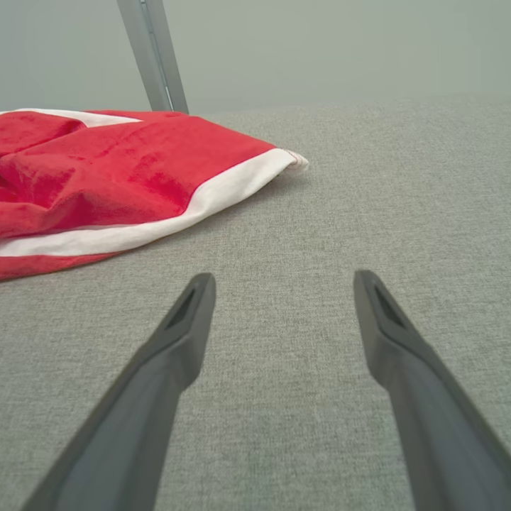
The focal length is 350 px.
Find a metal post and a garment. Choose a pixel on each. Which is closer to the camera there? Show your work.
Metal post: pixel (152, 52), depth ≈ 65.2 cm
Garment: pixel (52, 185), depth ≈ 21.7 cm
Depths: 21.7 < 65.2
Closer to the camera: garment
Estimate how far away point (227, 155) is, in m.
0.235
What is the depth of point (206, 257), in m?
0.209
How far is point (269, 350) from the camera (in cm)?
16.6
